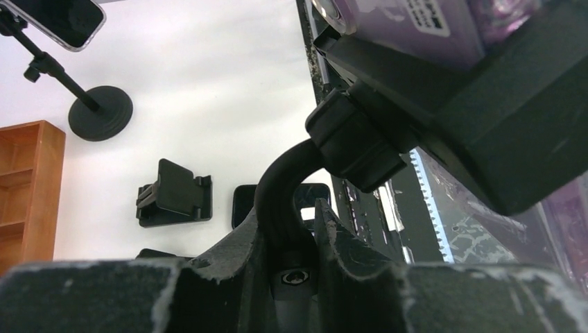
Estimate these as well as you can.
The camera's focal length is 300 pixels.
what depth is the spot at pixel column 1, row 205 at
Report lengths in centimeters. 48.2 cm
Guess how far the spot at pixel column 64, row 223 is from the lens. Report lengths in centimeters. 47.6 cm
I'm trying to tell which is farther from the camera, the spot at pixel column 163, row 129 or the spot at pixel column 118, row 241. The spot at pixel column 163, row 129
